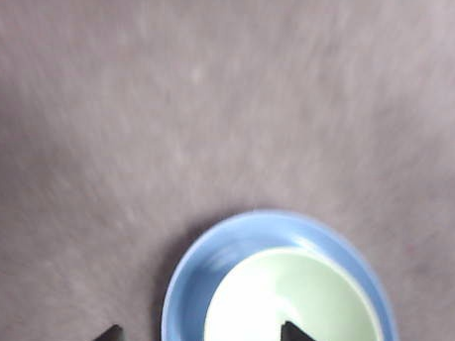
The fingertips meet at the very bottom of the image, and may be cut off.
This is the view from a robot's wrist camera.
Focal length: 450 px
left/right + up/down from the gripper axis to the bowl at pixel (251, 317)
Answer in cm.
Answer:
It's 4 centimeters to the right and 13 centimeters down in the gripper's frame.
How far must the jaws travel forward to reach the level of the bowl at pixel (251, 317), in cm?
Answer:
22 centimeters forward.
